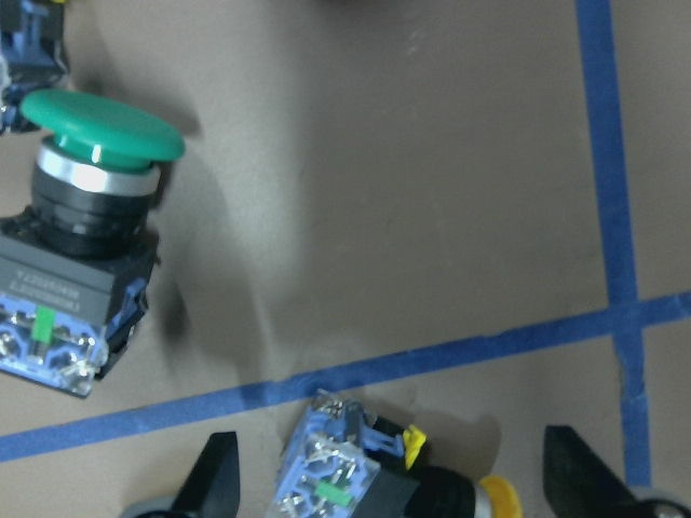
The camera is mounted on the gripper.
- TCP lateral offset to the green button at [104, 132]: Left 7.1 centimeters.
